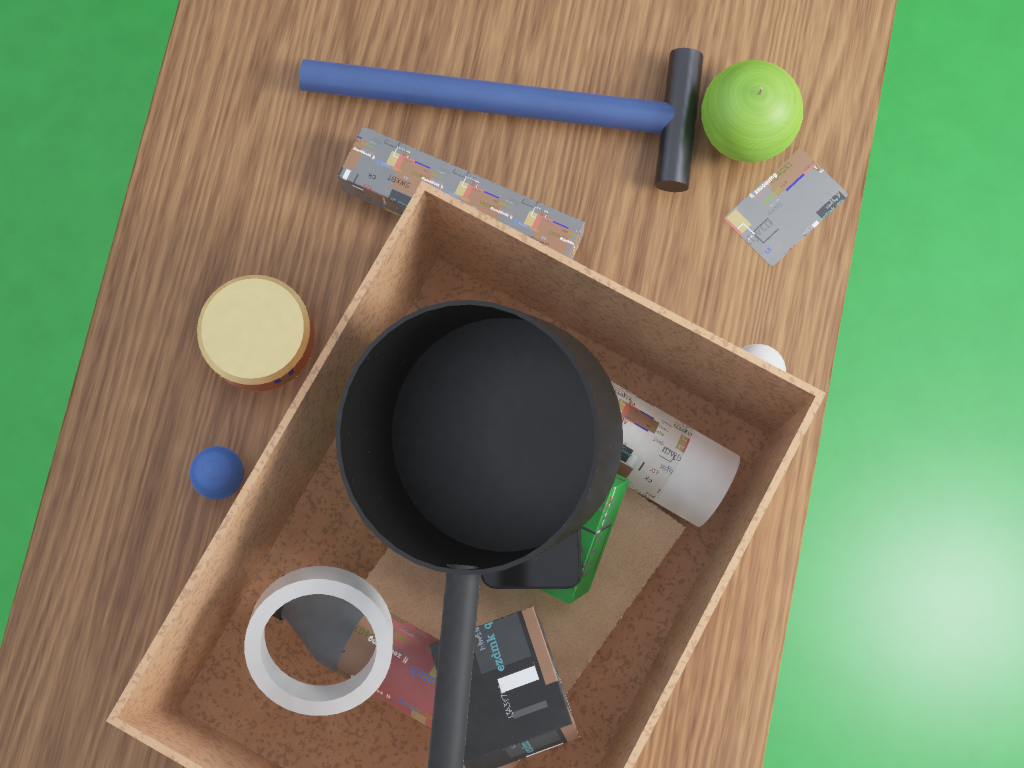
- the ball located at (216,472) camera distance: 104.8 cm
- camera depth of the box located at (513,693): 91.8 cm
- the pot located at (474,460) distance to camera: 97.5 cm
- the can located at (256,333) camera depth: 107.2 cm
